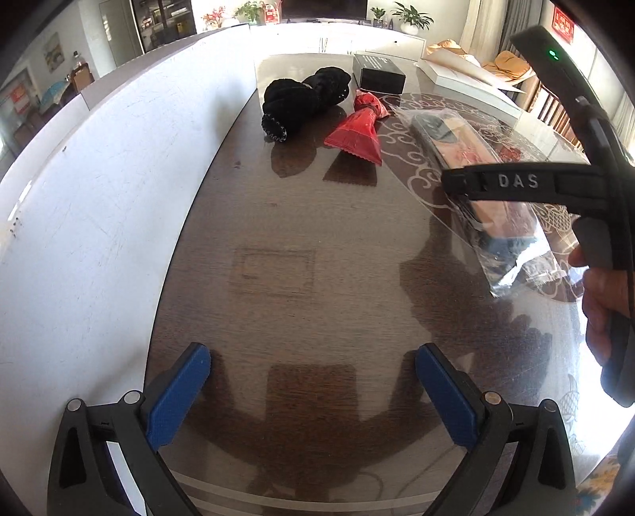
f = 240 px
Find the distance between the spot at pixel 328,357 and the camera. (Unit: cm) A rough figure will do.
~11 cm.
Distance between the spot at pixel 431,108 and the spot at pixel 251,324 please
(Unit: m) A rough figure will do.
~0.33 m.
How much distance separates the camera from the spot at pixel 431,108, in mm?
~236 mm.
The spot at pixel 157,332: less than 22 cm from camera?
Yes.
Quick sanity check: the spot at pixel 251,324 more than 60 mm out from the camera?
Yes.
